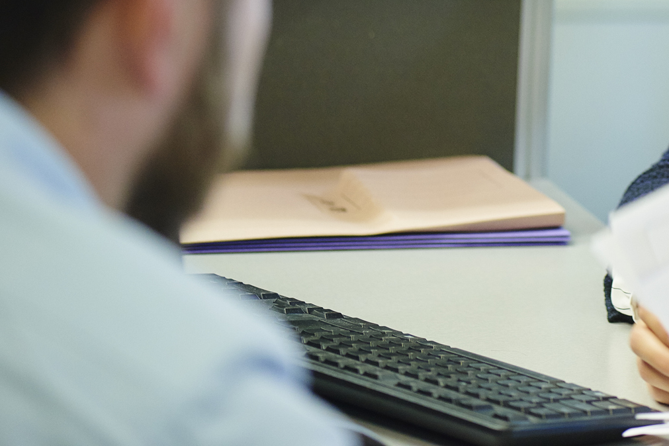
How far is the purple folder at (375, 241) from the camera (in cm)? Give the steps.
Endpoints: (185, 250), (570, 233)
True span ≈ 23.5 cm
Span in pixels = √((570 − 185)² + (250 − 233)²) = 385 px
Focal length ≈ 4020 px
Distance = focal length × true span ÷ span in pixels = 4020 × 23.5 ÷ 385 = 245.4 cm
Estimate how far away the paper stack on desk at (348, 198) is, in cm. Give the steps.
Endpoints: (187, 223), (563, 208)
True span ≈ 23.2 cm
Span in pixels = √((563 − 187)² + (223 − 208)²) = 376 px
Distance = focal length × true span ÷ span in pixels = 4020 × 23.2 ÷ 376 = 248.0 cm
